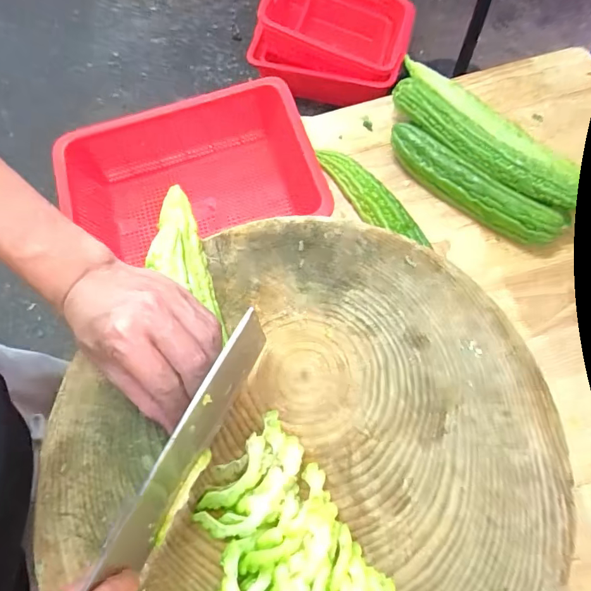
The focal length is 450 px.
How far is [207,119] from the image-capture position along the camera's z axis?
1.965ft

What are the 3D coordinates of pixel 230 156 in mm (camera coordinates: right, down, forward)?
(-92, -195, 635)

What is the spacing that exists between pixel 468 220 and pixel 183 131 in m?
0.392

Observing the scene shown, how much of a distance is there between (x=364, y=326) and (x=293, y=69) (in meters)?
1.347

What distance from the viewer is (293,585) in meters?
0.310

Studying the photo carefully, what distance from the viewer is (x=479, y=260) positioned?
0.561 m

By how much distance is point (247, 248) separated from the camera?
16.65 inches

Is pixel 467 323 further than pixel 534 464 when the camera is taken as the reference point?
Yes

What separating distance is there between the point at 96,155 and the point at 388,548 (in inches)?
22.73

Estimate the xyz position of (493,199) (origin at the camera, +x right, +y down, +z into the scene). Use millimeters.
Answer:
(238, -115, 546)

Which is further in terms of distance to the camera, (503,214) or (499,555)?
(503,214)

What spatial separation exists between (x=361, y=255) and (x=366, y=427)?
149 mm

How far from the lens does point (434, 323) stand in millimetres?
386

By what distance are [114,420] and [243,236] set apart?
0.195 meters

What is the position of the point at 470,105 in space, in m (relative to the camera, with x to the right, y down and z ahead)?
(0.237, -0.257, 0.614)

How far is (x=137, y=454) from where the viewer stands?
36.6 centimetres

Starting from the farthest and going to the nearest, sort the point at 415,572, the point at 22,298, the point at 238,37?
the point at 238,37 > the point at 22,298 > the point at 415,572

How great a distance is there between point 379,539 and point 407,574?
0.029 meters

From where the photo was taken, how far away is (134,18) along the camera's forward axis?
186.5 cm

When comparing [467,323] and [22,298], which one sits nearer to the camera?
[467,323]

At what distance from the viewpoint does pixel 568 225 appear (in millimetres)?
543

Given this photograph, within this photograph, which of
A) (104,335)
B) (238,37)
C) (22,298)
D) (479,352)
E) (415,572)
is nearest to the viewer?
(104,335)

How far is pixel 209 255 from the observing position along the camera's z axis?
422 millimetres
